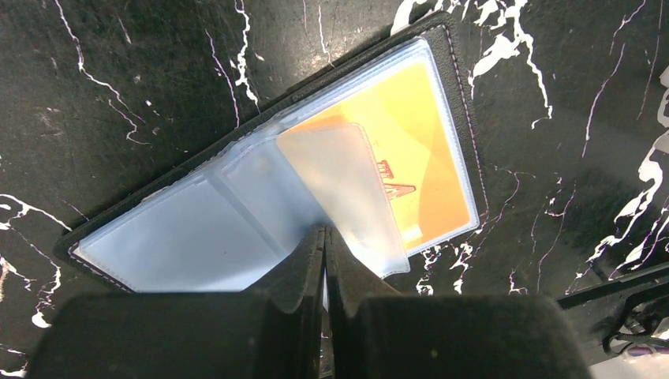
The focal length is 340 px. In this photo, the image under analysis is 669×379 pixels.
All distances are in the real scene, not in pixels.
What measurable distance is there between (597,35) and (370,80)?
9.8 centimetres

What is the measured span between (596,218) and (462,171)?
0.12m

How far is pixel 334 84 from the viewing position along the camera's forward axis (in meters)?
0.12

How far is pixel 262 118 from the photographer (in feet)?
0.38

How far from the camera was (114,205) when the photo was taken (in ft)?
0.39

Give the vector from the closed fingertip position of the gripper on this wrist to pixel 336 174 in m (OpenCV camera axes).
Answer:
(0.005, -0.025, -0.019)

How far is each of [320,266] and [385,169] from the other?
0.171ft

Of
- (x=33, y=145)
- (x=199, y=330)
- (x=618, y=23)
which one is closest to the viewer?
(x=199, y=330)

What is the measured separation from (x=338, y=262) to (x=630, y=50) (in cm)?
15.3

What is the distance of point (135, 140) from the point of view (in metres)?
0.11

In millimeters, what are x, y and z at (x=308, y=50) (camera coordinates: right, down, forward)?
(-6, -45, 109)

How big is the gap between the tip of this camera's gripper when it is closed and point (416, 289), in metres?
0.08

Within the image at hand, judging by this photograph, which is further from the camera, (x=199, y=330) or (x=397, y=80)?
(x=397, y=80)

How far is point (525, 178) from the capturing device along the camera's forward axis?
169 millimetres

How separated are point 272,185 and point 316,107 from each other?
33mm

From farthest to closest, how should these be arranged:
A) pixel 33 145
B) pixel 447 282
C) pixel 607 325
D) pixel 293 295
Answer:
pixel 607 325, pixel 447 282, pixel 33 145, pixel 293 295

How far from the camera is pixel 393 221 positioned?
0.15 meters

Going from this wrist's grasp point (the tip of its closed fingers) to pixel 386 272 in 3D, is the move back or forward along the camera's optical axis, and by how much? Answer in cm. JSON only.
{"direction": "forward", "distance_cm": 2.6}

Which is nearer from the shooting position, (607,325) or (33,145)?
(33,145)

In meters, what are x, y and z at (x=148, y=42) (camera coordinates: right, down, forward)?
(-0.051, -0.043, 0.096)

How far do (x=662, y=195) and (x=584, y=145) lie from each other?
0.10m

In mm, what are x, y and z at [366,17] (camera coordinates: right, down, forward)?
(12, -55, 107)

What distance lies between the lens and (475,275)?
0.675 ft

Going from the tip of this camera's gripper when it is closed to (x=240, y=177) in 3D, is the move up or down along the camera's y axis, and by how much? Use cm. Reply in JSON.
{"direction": "up", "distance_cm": 2.3}

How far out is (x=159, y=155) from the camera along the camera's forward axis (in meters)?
0.12

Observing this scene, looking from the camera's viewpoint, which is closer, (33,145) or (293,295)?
(293,295)

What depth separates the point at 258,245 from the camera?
0.464ft
